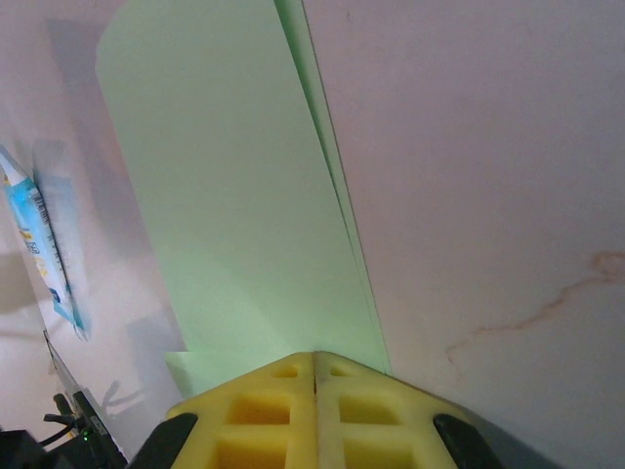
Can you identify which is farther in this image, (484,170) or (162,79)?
(162,79)

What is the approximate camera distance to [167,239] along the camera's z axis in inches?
5.63

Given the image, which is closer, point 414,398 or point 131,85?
point 414,398

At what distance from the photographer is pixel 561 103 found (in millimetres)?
45

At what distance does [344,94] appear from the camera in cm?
6.7

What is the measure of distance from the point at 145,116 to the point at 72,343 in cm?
40.7

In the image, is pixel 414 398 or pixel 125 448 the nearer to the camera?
pixel 414 398

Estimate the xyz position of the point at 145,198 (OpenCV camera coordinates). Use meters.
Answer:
(-0.063, -0.014, 0.147)

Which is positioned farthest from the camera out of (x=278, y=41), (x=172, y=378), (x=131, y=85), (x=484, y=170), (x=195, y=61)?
(x=172, y=378)

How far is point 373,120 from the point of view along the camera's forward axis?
2.52 inches

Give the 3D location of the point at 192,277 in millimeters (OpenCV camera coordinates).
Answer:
(-42, 15, 136)

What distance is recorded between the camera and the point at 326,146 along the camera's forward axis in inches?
2.87

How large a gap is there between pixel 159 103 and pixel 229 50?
0.141 feet

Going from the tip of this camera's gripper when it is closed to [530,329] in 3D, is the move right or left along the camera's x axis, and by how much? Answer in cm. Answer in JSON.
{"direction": "right", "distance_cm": 3.0}

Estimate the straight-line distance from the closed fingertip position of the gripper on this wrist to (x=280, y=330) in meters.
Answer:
0.015

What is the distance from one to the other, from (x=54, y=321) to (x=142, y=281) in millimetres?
426

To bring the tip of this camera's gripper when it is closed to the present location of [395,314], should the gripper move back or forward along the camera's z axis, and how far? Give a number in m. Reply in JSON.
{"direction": "back", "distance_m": 0.022}

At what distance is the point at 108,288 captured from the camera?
23.2 centimetres

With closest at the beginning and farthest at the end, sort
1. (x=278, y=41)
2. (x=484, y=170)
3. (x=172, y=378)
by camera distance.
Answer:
(x=484, y=170)
(x=278, y=41)
(x=172, y=378)

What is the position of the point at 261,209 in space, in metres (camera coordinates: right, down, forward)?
(-0.012, -0.006, 0.094)

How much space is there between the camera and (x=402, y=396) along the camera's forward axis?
0.070 meters

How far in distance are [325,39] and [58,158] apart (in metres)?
0.235

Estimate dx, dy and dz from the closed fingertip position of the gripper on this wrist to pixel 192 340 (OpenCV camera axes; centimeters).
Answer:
(-4.7, 0.8, 5.5)

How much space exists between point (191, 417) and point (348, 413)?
28 mm

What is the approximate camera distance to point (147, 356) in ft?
0.678

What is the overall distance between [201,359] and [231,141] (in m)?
0.091

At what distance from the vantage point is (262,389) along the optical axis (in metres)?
0.072
